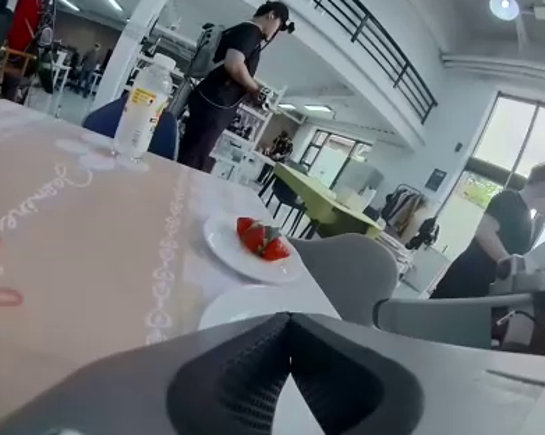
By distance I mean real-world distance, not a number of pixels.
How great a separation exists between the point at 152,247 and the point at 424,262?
4.248 metres

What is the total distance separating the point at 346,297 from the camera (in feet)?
1.875

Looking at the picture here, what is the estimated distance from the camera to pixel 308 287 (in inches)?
10.85

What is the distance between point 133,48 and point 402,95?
4.364 metres

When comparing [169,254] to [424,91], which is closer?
[169,254]

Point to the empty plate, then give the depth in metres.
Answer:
(241, 307), 0.190 metres

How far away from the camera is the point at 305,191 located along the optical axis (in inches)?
63.45

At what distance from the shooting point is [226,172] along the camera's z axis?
349.7cm

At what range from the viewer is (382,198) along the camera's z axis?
13.798 ft

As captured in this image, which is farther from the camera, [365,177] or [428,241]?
[365,177]

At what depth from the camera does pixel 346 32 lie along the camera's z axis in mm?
2493

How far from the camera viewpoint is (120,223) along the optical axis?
205mm

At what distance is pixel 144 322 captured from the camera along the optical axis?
0.131 meters

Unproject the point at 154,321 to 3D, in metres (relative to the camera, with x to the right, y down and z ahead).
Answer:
(-0.087, 0.076, 0.137)

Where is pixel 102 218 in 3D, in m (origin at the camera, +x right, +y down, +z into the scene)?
(-0.182, 0.002, 0.195)

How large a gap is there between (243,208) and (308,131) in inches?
217.28

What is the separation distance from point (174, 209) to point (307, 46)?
10.607 ft

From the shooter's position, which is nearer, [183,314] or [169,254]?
[183,314]
